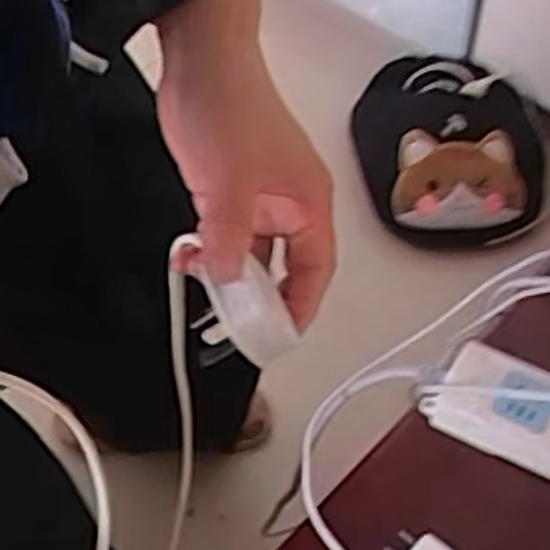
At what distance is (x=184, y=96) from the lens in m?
0.43

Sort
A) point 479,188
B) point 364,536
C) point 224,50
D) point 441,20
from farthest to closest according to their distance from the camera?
point 441,20 → point 479,188 → point 364,536 → point 224,50

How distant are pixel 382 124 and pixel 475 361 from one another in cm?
90.9

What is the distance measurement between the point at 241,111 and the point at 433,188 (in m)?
0.95

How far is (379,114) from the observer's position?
143.7cm

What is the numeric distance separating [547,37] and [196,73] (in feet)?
3.46

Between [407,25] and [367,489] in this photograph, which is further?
[407,25]

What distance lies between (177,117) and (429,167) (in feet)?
3.08

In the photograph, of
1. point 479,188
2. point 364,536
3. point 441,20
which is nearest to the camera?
point 364,536

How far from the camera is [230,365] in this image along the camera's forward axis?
98.8 cm

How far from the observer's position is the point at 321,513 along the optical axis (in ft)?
1.75

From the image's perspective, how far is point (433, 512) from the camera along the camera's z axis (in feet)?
1.72

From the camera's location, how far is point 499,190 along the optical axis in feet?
4.33

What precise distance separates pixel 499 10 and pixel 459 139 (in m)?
0.22

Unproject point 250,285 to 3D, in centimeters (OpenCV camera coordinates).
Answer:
(-1.1, 0.5, 40.0)

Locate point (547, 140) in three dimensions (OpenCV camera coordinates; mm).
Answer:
(429, -211, 1414)

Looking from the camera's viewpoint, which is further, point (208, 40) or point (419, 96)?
point (419, 96)

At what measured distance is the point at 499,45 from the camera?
1417 mm

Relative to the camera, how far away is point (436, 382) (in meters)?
0.57

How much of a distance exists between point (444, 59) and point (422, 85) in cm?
9.7

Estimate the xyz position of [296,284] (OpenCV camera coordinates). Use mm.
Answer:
(11, 5, 444)

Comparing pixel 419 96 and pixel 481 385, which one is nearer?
pixel 481 385

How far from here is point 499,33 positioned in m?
1.40
